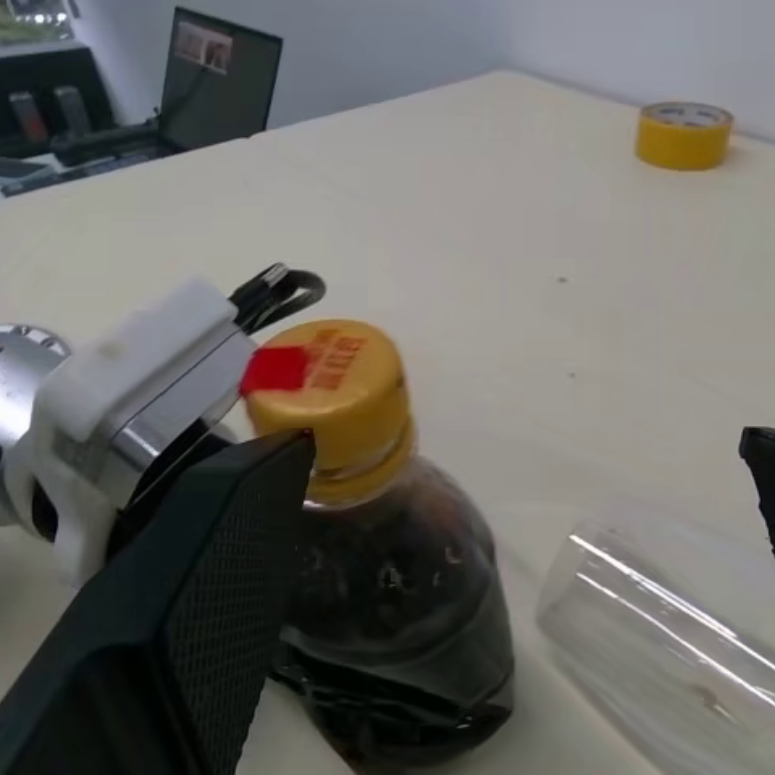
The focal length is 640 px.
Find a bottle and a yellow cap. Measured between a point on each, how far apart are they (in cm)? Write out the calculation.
Bottle: pixel (397, 657), depth ≈ 14.3 cm
Yellow cap: pixel (351, 399), depth ≈ 11.1 cm
Difference across the image ≈ 5.9 cm
Depth difference = 14.3 - 11.1 = 3.2 cm
Distance = √(difference across the image² + depth difference²) = √(5.9² + 3.2²) = 6.7 cm
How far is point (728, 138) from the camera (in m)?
0.592
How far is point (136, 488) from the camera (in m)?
0.146
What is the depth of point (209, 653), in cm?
6.5
